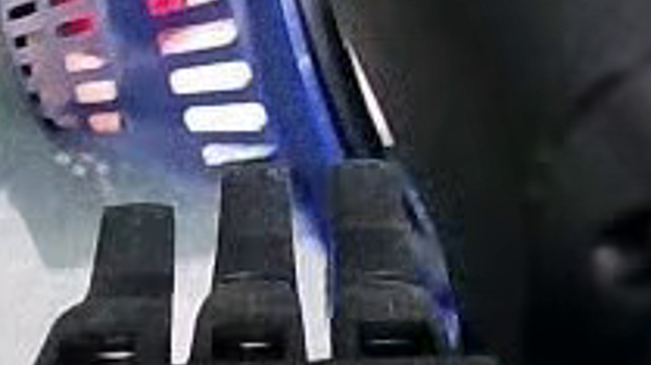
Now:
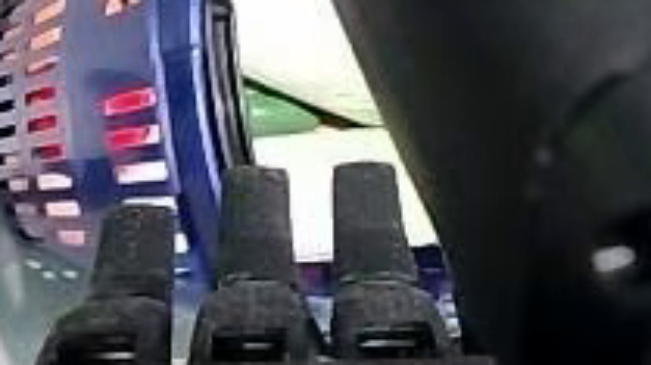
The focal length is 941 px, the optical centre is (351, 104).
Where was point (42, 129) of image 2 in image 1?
[66, 1]
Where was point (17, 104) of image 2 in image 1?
out of view
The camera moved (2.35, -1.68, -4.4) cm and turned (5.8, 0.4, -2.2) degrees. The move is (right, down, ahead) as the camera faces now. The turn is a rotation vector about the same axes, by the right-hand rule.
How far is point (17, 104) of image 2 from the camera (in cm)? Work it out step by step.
Match in image 1: out of view, so can't triangulate
Depth by eye ≈ 38.8 cm
